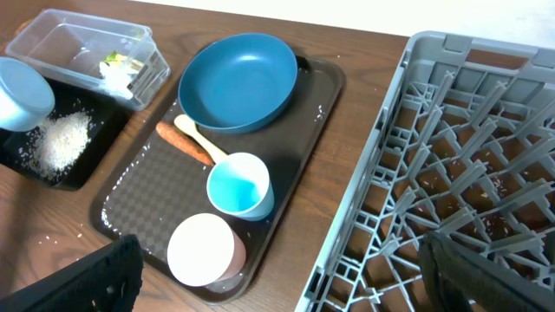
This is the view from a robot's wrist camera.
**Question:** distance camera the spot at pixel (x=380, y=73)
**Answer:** The spot at pixel (x=380, y=73) sits about 465 millimeters away.

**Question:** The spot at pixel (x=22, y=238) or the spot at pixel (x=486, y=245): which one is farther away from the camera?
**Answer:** The spot at pixel (x=22, y=238) is more distant.

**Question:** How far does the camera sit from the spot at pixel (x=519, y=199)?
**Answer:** Roughly 299 millimeters from the viewpoint.

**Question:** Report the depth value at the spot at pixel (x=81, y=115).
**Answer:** The camera is 564 millimeters from the spot at pixel (x=81, y=115).

